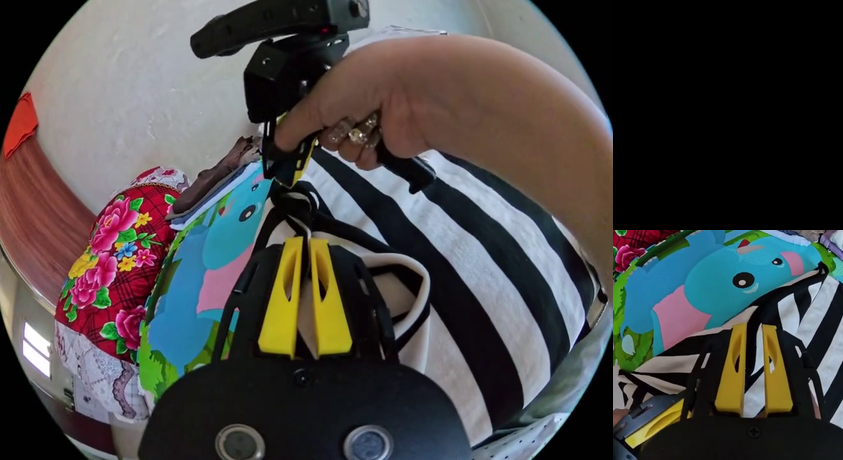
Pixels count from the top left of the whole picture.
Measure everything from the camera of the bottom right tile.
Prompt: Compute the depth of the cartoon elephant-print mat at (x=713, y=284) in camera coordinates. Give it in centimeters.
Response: 30.3 cm.

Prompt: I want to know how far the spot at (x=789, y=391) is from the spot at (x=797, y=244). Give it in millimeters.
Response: 418 mm.

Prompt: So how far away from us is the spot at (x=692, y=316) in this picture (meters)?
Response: 0.290 m.

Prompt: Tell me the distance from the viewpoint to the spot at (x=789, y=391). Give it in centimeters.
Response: 6.5 cm.

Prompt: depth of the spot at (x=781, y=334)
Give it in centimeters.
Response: 9.7 cm.

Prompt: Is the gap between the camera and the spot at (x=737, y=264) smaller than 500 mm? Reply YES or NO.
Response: YES.

